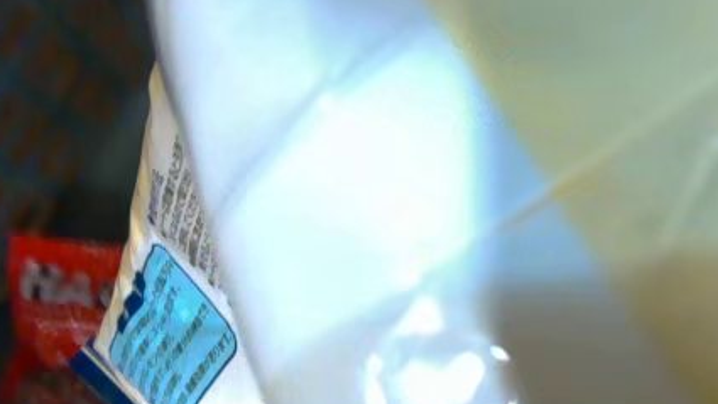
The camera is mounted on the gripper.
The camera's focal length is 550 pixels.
Q1. What's the camera depth reading for point <139, 98>? In cm, please. Tell me briefly.
A1. About 35.7cm.

Q2. What's the camera depth reading for point <54, 240>? In cm, please. Tell me briefly.
A2. About 33.2cm.

Q3. What's the camera depth reading for point <38, 386>? In cm, please. Tell me briefly.
A3. About 32.4cm.

Q4. What's the camera depth reading for point <59, 313>? In cm, please. Tell me briefly.
A4. About 32.6cm.

Q5. What's the camera depth reading for point <124, 163>? In cm, please. Tell me briefly.
A5. About 35.1cm.

